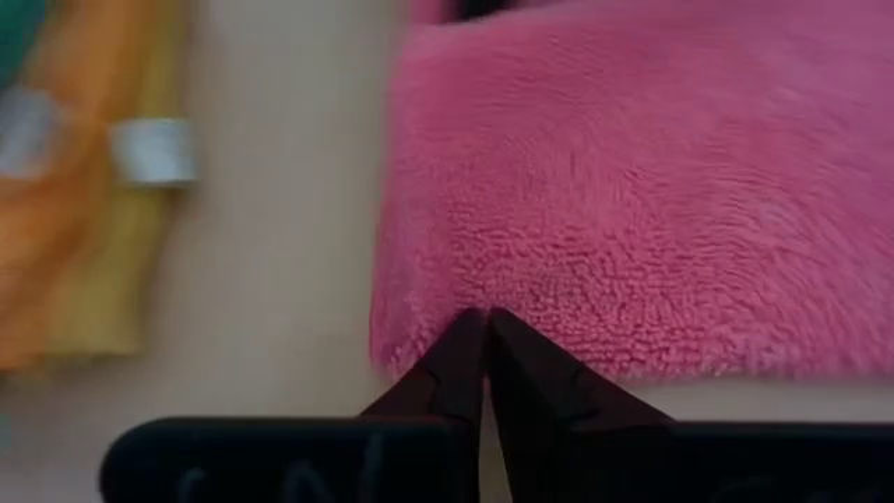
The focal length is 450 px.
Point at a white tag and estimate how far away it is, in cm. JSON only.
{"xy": [150, 140], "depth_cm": 11.2}
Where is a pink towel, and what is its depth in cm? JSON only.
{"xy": [640, 175], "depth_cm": 12.9}
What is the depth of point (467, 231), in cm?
12.1
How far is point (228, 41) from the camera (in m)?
0.150
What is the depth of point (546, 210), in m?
0.124
